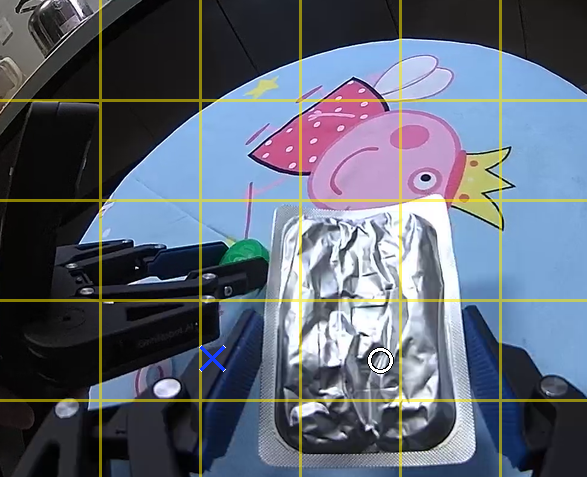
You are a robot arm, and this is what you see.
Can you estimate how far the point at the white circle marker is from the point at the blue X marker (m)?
0.05
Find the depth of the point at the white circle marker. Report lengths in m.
0.11
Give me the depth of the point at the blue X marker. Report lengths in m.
0.10
